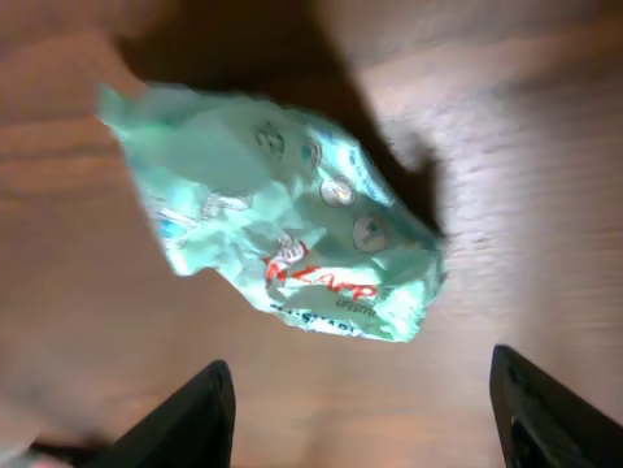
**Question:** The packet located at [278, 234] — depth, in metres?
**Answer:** 0.114

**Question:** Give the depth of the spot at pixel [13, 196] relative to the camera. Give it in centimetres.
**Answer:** 19.7

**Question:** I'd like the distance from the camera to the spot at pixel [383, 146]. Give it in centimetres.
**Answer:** 12.2

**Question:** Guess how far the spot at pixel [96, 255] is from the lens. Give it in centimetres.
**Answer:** 21.4

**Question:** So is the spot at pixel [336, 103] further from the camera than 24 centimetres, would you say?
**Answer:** No

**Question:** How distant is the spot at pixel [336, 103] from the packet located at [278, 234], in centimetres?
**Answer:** 4.0

